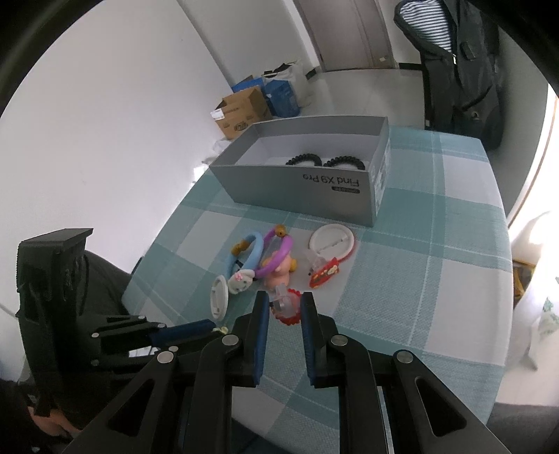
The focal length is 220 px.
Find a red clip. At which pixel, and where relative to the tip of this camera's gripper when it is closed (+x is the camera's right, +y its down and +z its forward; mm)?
[325, 274], offset (30, -12, 35)

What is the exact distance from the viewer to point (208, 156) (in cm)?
113.4

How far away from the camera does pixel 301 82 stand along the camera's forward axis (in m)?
1.259

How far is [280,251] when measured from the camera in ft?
0.552

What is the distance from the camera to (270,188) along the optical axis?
21.0 centimetres

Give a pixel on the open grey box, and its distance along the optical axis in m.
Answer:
(300, 185), 0.184 m

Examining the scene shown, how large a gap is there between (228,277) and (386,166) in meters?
0.194

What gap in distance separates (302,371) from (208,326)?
3.41 inches

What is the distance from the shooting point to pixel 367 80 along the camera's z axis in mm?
1417

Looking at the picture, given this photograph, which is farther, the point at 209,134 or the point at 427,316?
the point at 209,134

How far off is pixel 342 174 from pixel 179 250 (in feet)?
0.740

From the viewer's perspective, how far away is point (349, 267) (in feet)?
0.557

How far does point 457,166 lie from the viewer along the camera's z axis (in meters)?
0.178

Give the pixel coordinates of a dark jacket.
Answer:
(465, 70)

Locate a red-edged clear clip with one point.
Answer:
[288,313]

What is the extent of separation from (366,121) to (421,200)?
0.099 metres

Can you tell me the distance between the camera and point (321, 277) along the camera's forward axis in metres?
0.164

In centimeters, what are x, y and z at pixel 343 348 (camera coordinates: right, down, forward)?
(2.2, 4.0, 7.3)

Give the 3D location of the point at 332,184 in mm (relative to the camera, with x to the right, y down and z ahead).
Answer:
(37, -46, 163)

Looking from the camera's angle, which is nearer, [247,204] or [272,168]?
[272,168]

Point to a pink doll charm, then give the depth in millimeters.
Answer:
(280, 274), 174 millimeters

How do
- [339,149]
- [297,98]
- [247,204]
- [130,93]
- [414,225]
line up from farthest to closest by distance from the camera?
[297,98], [130,93], [247,204], [339,149], [414,225]
